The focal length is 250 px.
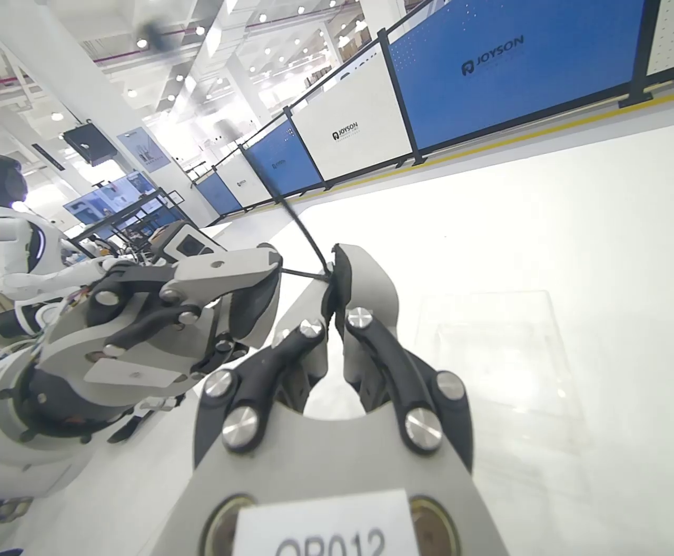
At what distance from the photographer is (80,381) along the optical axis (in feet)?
0.39

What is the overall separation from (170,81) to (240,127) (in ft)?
5.28

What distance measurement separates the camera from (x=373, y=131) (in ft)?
7.75

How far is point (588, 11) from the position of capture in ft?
4.36

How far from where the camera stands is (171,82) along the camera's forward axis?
5.36m

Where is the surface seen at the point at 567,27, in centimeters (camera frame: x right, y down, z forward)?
(134.7, -142.0, 140.8)

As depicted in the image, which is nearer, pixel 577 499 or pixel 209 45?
pixel 577 499

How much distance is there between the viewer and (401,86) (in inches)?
78.94

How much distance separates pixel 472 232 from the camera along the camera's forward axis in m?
0.34

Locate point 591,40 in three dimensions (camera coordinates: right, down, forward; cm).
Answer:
(147.5, -133.2, 139.6)

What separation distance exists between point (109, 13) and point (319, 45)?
4.00m

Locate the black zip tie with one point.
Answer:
[303, 231]

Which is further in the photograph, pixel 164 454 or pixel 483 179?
pixel 164 454

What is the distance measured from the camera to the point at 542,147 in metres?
1.52

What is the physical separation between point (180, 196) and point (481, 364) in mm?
5268

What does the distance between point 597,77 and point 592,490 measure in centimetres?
238.7

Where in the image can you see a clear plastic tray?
[490,342]

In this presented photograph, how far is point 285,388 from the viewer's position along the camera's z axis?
76 mm

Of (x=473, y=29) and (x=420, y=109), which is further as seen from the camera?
(x=420, y=109)
